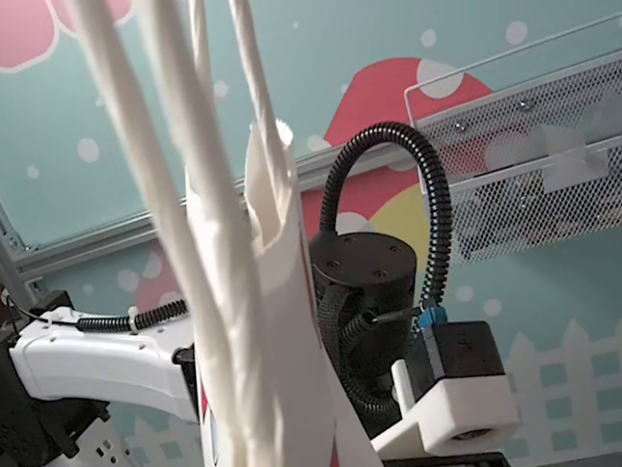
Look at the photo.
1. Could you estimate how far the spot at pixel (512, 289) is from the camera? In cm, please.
79.7 centimeters
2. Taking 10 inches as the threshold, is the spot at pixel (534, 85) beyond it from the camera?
yes
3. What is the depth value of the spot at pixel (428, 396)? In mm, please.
269 millimeters
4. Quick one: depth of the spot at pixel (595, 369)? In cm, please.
82.2 centimeters
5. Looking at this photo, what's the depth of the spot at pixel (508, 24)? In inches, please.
27.8 inches
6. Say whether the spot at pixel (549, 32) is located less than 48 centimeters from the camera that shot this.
no
